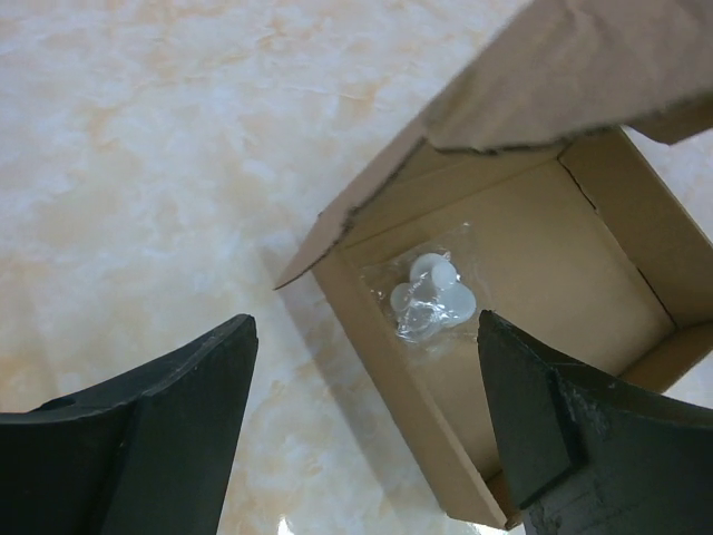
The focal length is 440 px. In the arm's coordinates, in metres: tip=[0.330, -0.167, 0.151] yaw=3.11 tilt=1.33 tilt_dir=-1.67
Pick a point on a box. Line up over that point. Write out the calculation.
Box: at (595, 261)
Going straight down, the gripper lands at: (314, 392)
Gap right in the image ≈ 0.228 m
Gap up in the image ≈ 0.116 m
Image right, in the arm's axes = (cos(yaw), sin(yaw)) = (cos(3.11), sin(3.11)) = (-1.000, 0.032)
Image up, in the arm's axes = (-sin(yaw), cos(yaw)) = (-0.032, -1.000)
Move = gap right × image right + gap up × image up = 0.228 × (-1.000, 0.032) + 0.116 × (-0.032, -1.000) = (-0.232, -0.109) m
Goal = tip + move = (0.330, -0.167) + (-0.232, -0.109) = (0.098, -0.276) m
Distance to move = √((-0.232)² + (-0.109)²) = 0.256 m
Lined up to begin with (within 0.02 m)? 0.256 ≥ 0.02, so no
